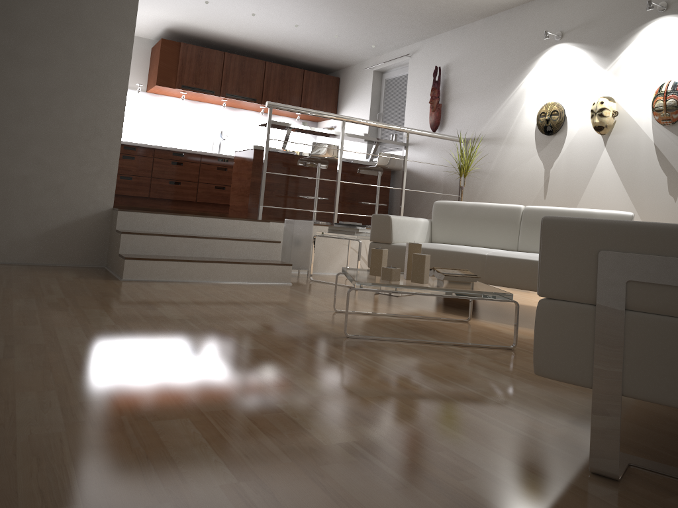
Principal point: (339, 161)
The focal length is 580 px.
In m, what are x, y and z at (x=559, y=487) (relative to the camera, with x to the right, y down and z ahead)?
(0.47, 0.69, 1.23)

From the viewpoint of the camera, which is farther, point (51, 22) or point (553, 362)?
point (51, 22)

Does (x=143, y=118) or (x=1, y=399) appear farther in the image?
(x=143, y=118)

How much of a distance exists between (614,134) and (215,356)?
3.89 metres

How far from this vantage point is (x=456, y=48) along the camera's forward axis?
6599mm

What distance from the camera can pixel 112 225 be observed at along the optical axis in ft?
14.4

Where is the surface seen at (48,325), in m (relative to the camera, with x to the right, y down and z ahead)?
(-1.16, 0.65, 2.30)

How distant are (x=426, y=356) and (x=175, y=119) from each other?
263 inches

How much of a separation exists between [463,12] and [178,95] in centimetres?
416

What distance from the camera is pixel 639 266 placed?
4.27 ft

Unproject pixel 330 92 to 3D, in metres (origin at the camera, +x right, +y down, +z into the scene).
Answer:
(-0.14, -1.04, 8.84)

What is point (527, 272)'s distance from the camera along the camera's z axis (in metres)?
3.52

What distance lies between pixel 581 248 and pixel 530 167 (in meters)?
4.24

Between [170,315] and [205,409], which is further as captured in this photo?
[170,315]

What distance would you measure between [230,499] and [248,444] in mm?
253

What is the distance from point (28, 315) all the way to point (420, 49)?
5675 mm

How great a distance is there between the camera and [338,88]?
891 cm

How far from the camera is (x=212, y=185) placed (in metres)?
7.88

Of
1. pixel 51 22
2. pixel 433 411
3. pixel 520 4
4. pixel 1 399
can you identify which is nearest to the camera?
pixel 1 399

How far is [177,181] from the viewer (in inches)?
301

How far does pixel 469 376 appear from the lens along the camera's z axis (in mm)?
2094

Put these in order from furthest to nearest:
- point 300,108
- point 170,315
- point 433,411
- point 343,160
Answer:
1. point 343,160
2. point 300,108
3. point 170,315
4. point 433,411

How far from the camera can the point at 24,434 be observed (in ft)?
4.14
